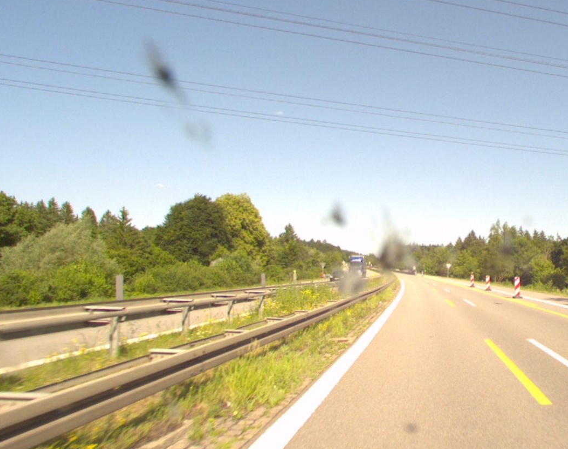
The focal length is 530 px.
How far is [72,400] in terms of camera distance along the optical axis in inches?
157

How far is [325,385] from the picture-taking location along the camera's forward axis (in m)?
7.34

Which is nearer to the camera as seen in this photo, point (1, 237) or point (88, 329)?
point (88, 329)

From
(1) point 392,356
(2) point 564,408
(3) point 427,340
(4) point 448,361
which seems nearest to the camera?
(2) point 564,408

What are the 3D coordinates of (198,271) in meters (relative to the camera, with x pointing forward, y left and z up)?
(44.83, 6.09, -3.80)

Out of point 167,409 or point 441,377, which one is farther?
point 441,377

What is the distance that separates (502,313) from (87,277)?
2167cm

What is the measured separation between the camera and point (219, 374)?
6619 mm

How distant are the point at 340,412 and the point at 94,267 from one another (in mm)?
27420

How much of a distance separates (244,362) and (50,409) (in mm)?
3911

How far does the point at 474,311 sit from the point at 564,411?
571 inches

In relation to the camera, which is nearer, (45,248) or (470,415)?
(470,415)

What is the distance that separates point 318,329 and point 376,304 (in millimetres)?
12324

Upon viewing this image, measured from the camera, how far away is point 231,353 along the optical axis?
6873 mm

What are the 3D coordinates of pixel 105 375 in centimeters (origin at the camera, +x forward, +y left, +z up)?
(516, 149, -134)

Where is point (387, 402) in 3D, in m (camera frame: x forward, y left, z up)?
(6.04, -1.25, -2.09)

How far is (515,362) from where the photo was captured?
26.6 ft

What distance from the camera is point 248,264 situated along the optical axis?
2279 inches

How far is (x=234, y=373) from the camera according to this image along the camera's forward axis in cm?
668

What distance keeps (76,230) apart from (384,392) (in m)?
33.9

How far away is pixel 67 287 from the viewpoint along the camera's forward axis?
2941cm

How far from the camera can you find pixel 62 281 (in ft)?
96.6

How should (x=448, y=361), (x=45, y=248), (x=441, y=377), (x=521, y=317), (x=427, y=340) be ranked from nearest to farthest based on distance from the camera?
(x=441, y=377)
(x=448, y=361)
(x=427, y=340)
(x=521, y=317)
(x=45, y=248)
